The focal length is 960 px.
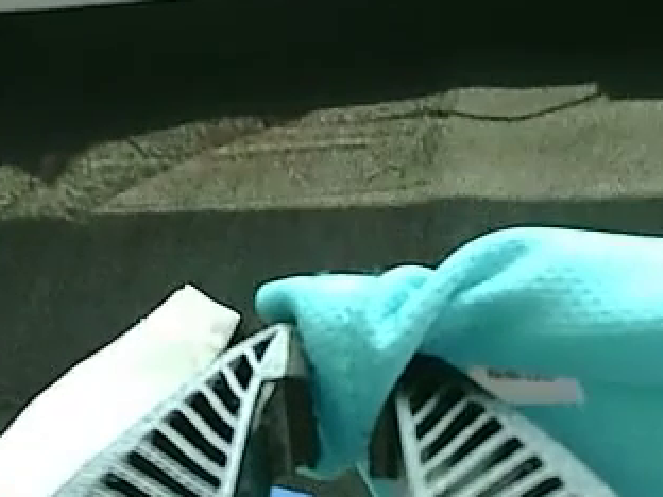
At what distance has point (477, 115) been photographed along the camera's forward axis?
0.544m

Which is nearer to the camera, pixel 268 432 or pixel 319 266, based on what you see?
pixel 268 432

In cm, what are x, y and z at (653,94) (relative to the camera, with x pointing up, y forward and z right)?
(8.4, 51.3, 17.5)

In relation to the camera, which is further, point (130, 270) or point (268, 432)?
point (130, 270)

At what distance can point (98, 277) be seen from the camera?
0.552 meters

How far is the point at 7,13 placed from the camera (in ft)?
2.476

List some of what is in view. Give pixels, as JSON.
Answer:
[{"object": "thin cable", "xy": [519, 117]}]

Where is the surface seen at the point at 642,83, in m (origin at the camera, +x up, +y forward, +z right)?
(0.091, 0.521, 0.172)

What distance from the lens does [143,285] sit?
539mm

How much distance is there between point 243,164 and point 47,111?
0.170m

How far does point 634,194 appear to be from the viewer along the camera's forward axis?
1.570ft

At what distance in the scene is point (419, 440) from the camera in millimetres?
109

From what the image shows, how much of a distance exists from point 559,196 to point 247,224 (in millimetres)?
173

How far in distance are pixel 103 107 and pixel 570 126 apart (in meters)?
0.311

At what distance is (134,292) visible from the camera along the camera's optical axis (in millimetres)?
538

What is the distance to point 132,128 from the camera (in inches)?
24.71

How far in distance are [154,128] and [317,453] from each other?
0.514 m
